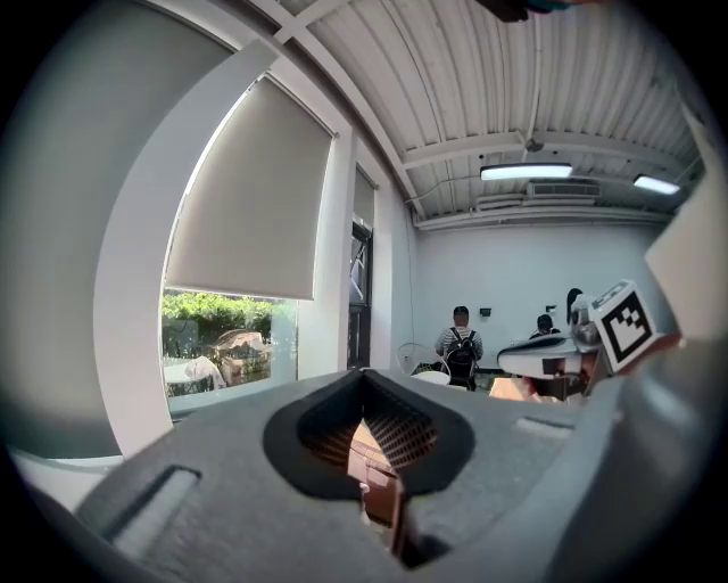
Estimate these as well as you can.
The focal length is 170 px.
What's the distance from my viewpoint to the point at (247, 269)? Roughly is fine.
From the viewpoint of this photo, the point at (247, 269) is 0.7m away.
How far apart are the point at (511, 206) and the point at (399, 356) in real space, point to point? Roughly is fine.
The Euclidean distance from the point at (511, 206) to the point at (399, 356) measures 2.8m.
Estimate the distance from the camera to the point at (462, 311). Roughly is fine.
The range from the camera to the point at (462, 311) is 1.8m.
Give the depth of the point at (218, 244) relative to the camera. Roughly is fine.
From the look of it, the point at (218, 244) is 0.6m from the camera.
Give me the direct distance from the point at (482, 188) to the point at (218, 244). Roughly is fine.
The point at (482, 188) and the point at (218, 244) are 3.2m apart.
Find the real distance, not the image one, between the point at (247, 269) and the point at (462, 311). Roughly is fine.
Measured in 3D, the distance from the point at (247, 269) to the point at (462, 311) is 2.0m.
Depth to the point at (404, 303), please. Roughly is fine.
From where the picture was taken, the point at (404, 303) is about 2.1m away.
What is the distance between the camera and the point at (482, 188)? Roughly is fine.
The z-distance from the camera to the point at (482, 188) is 2.1m.
